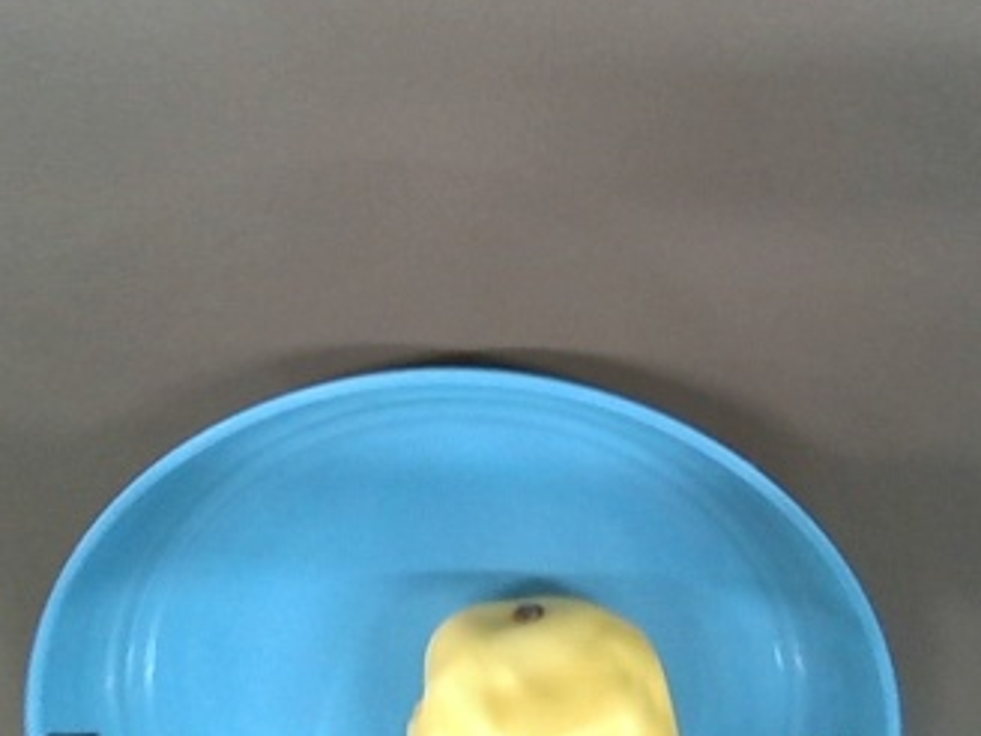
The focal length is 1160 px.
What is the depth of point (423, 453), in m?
0.254
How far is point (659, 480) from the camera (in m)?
0.255
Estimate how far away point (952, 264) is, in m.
0.241
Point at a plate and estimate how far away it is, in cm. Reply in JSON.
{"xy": [243, 611], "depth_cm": 27.0}
